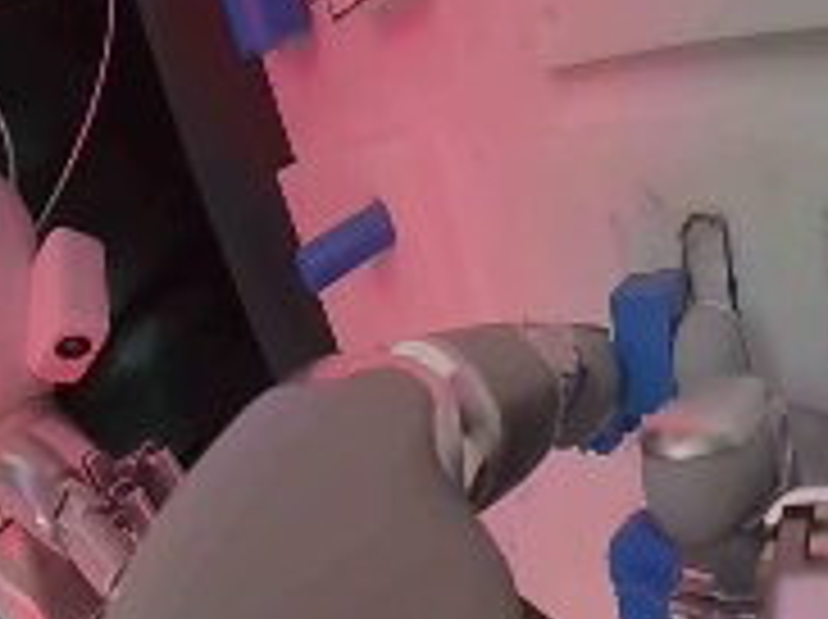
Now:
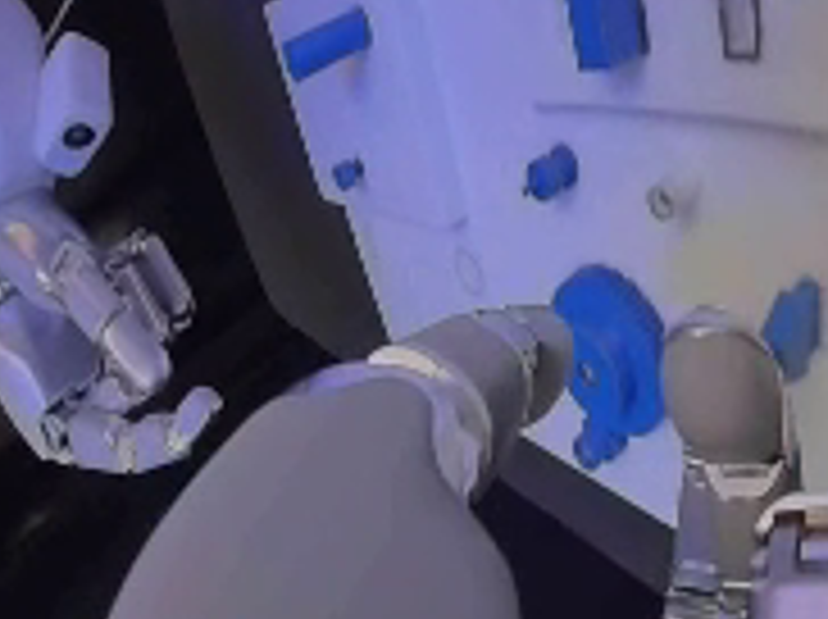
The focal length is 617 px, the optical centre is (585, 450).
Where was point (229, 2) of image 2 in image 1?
[242, 167]
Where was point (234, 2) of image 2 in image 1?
[247, 167]
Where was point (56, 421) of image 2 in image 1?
out of view
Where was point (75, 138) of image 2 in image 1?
[68, 349]
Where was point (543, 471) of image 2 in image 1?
out of view
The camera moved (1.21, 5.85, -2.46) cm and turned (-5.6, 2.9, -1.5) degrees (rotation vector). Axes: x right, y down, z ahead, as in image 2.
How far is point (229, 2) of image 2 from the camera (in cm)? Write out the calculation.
In image 1: (242, 167)
Lens distortion: too large to triangulate
Estimated depth ~ 37.5 cm
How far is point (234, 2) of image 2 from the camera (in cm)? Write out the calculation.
In image 1: (247, 167)
Lens distortion: too large to triangulate
Estimated depth ~ 36.8 cm
